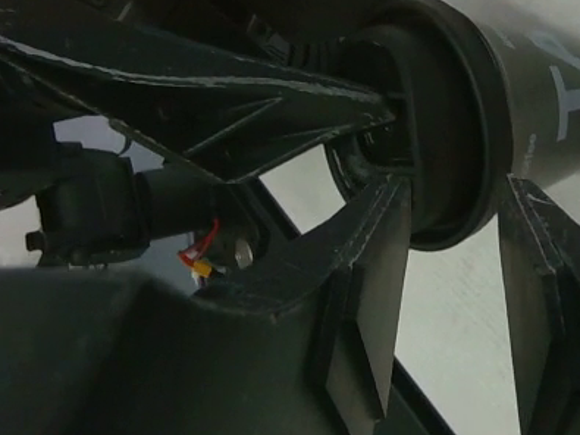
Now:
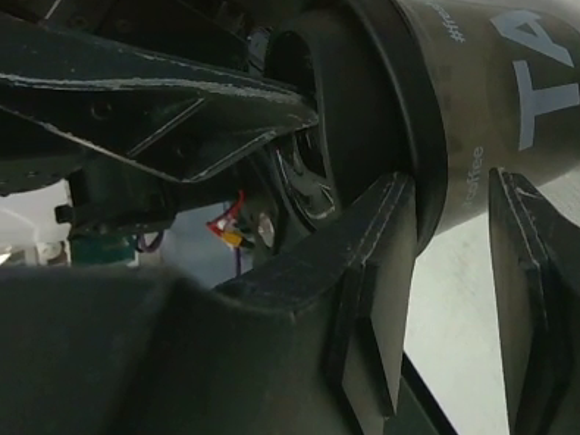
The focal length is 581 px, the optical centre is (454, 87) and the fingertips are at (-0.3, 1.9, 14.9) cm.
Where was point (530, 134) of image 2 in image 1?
[565, 127]
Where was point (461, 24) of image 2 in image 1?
[508, 35]
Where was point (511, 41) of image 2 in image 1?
[544, 51]
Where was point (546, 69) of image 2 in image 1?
[572, 75]
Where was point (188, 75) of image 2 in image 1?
[279, 75]
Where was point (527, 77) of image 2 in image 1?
[560, 79]
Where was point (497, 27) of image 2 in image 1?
[531, 40]
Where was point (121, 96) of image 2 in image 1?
[200, 95]
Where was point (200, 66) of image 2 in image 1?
[288, 68]
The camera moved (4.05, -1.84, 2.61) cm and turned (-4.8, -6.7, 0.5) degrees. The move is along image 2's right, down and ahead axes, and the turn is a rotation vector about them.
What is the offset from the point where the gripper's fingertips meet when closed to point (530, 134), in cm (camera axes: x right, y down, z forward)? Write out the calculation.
Match in image 1: (565, 127)
Lens distortion: small
Without the rotation = (565, 127) rotated by (4.8, 6.7, -0.5) degrees = (637, 77)
Parallax in x = 637 - 530 = 107 px
Pixels from centre = 637 - 454 = 183 px
Depth = (focal length * move right - pixels from centre * move ahead) / parallax = (581 * 4.05 - 183 * 2.61) / 107 = (2353.05 - 477.63) / 107 = 1875.42 / 107 = 17.5 cm
Right of the camera = (x - centre x) * depth / focal length = (530 - 454) * 17.5 / 581 = 2.3 cm
Down from the camera = (y - centre y) * depth / focal length = (134 - 87) * 17.5 / 581 = 1.4 cm
From the fingertips = (right, down, depth) - fingertips = (2.3, 1.4, 17.5) - (-0.3, 1.9, 14.9) = (2.6, -0.5, 2.6) cm
If I closed now, would that point be between the fingertips? no
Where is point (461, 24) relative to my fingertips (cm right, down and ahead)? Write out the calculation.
Match in image 1: (508, 35)
Lens distortion: small
Without the rotation = (508, 35) rotated by (4.8, 6.7, -0.5) degrees = (578, -17)
Parallax in x = 578 - 461 = 117 px
Pixels from centre = 578 - 454 = 124 px
Depth = (focal length * move right - pixels from centre * move ahead) / parallax = (581 * 4.05 - 124 * 2.61) / 117 = (2353.05 - 323.64) / 117 = 2029.41 / 117 = 17.3 cm
Right of the camera = (x - centre x) * depth / focal length = (461 - 454) * 17.3 / 581 = 0.2 cm
Down from the camera = (y - centre y) * depth / focal length = (24 - 87) * 17.3 / 581 = -1.9 cm
From the fingertips = (right, down, depth) - fingertips = (0.2, -1.9, 17.3) - (-0.3, 1.9, 14.9) = (0.5, -3.8, 2.4) cm
If I closed now, would that point be between the fingertips? no
